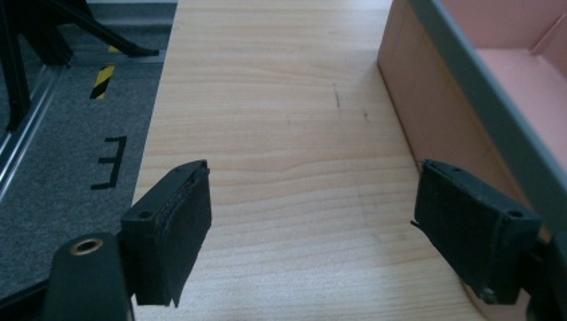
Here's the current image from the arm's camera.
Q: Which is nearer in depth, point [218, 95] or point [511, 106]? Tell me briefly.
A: Point [511, 106] sits closer.
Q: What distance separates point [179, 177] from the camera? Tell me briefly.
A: Around 8.3 cm.
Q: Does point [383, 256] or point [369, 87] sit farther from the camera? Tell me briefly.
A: My answer is point [369, 87].
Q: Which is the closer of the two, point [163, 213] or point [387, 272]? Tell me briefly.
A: point [163, 213]
